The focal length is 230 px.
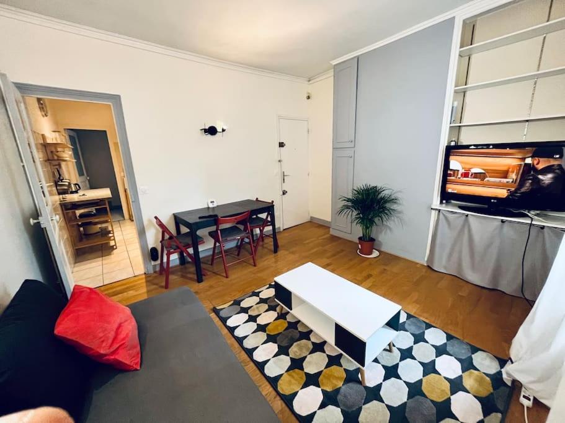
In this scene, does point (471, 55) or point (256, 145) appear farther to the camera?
point (256, 145)

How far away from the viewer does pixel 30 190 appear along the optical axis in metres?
2.04

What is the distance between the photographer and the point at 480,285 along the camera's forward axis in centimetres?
246

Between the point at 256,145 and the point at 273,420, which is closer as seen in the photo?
the point at 273,420

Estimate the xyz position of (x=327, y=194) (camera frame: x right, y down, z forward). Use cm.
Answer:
(86, -32, 442)

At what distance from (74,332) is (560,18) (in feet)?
12.8

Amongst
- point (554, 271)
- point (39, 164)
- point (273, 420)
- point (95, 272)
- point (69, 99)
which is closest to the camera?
point (273, 420)

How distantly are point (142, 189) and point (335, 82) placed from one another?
3.14m

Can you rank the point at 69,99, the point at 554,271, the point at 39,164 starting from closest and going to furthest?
the point at 554,271 < the point at 39,164 < the point at 69,99

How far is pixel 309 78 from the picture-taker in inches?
165

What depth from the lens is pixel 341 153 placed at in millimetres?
3689

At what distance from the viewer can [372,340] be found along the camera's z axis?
4.97 feet

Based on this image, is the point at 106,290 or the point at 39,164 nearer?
the point at 39,164

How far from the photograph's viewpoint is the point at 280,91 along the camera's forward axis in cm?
391

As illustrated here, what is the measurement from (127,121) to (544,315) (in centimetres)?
397

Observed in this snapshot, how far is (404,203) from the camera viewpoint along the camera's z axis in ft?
10.0

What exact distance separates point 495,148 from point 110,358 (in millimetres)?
3363

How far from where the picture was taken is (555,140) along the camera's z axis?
2.08 metres

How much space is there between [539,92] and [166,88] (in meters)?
3.91

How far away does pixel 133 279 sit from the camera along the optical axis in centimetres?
289

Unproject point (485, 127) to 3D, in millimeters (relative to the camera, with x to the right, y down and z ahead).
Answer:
(2157, -897, 2447)

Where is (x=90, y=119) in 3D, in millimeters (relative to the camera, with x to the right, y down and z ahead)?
(-4067, -1961, 4883)

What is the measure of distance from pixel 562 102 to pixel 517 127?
1.04 ft
